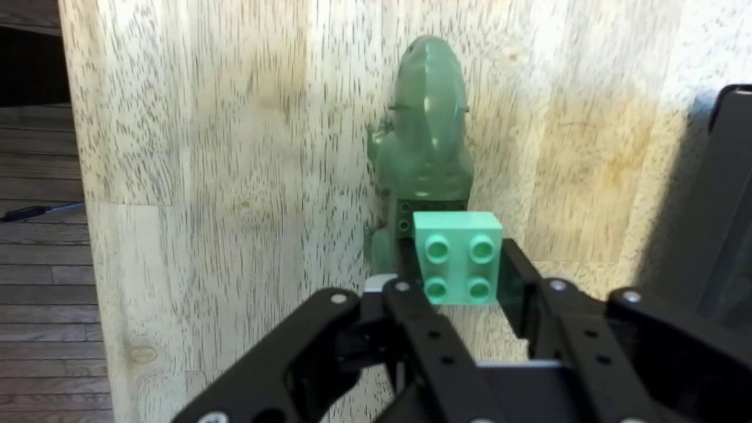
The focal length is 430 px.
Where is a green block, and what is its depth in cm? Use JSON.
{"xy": [458, 235], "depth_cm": 15.7}
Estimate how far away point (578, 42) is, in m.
0.220
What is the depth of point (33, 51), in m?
0.604
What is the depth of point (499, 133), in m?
0.230
